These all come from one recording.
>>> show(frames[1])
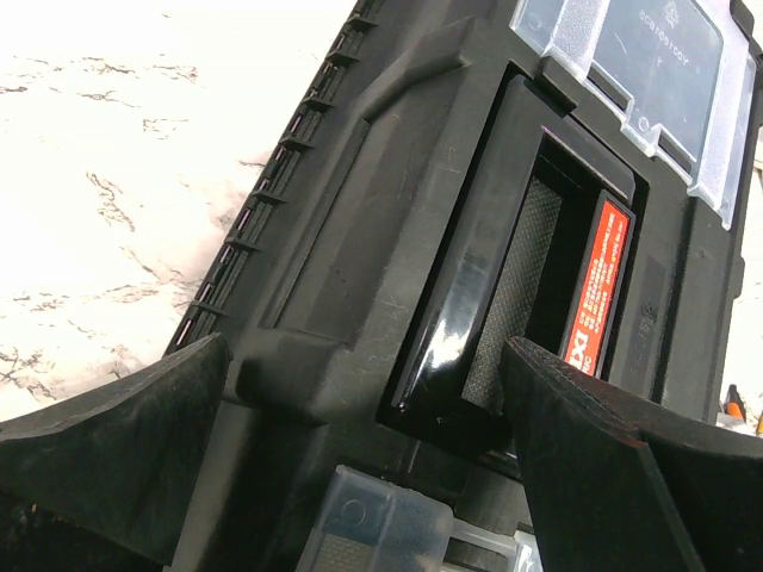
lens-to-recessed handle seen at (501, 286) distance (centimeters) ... 15.6
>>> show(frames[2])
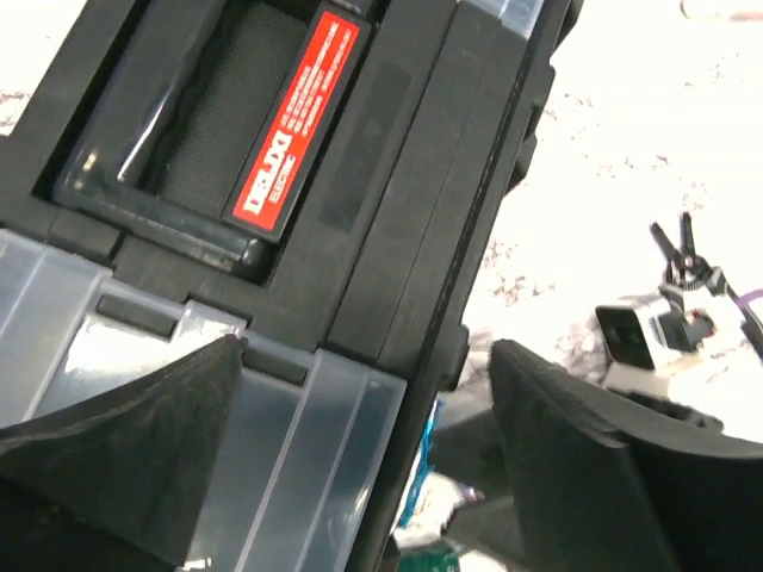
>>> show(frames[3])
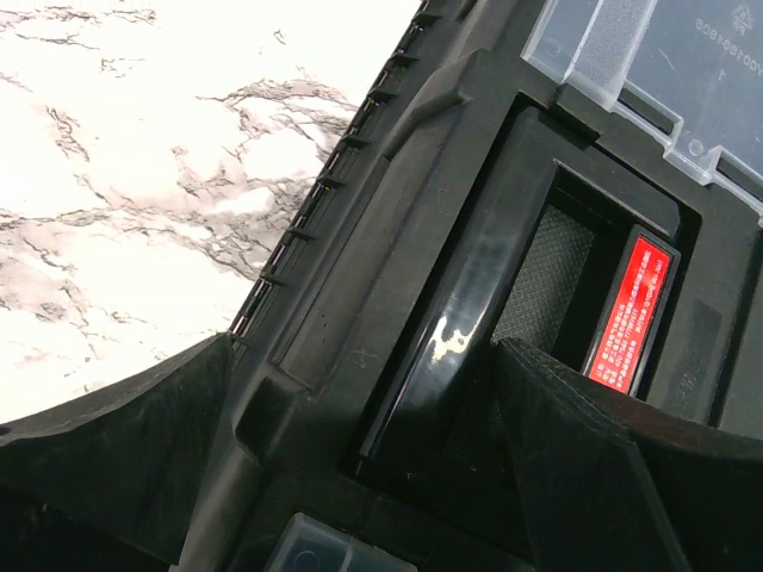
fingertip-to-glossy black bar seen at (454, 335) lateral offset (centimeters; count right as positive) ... +2.6
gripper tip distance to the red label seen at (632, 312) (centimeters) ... 9.0
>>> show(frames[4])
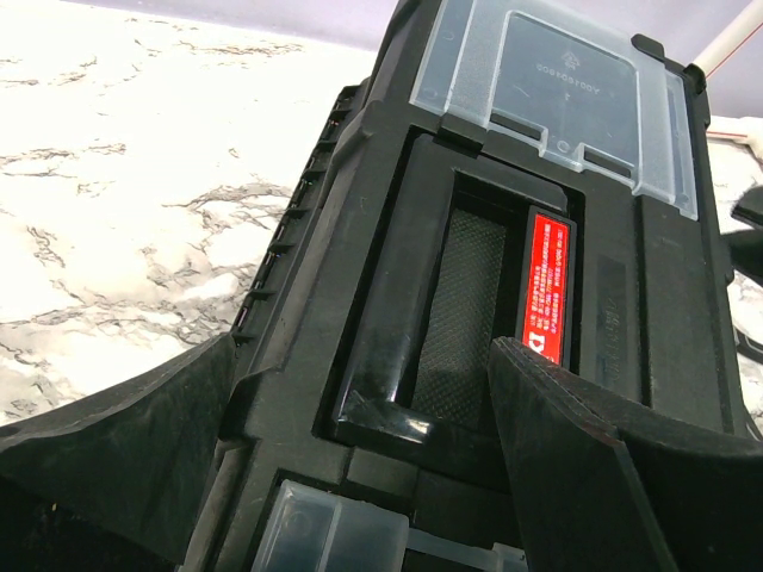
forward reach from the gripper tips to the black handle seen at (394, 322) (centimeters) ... 0.9
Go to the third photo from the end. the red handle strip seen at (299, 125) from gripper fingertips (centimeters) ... 8.4
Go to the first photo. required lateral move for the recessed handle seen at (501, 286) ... right
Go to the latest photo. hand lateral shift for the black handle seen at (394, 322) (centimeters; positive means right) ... +0.9
